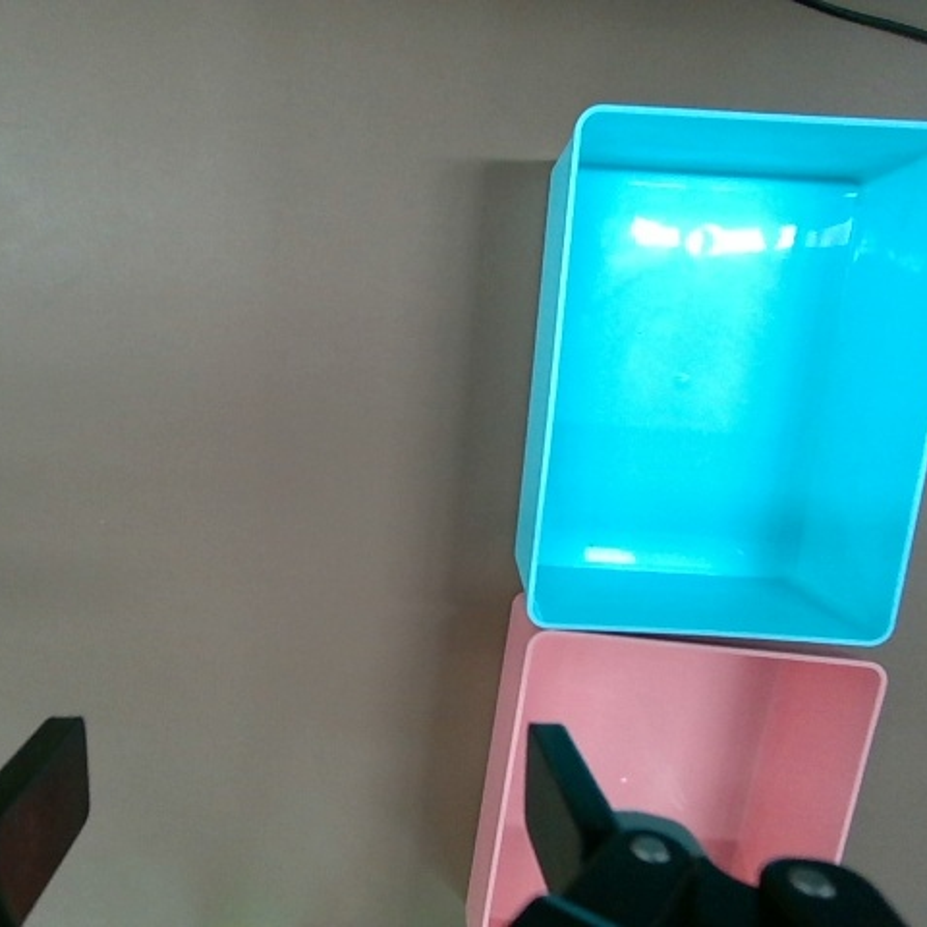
> From fingertips to the blue bin near 551,387, what's the distance (cm)? Format: JSON
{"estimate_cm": 34.2}
